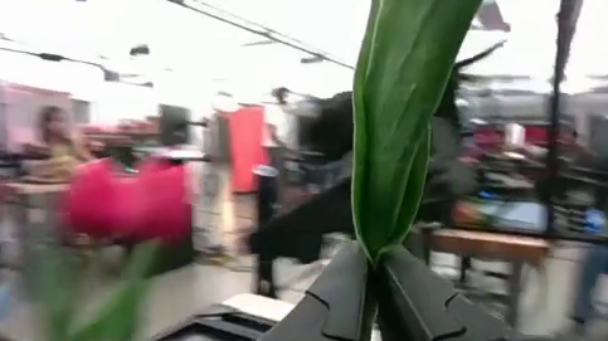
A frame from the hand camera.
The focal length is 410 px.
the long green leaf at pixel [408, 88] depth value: 8.5 cm
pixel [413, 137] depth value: 8.7 cm
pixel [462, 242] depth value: 150.1 cm
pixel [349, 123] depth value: 31.8 cm
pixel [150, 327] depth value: 271.1 cm
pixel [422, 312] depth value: 6.5 cm
